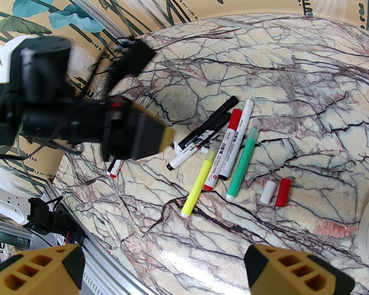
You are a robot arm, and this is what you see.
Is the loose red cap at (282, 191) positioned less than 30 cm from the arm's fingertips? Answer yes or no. Yes.
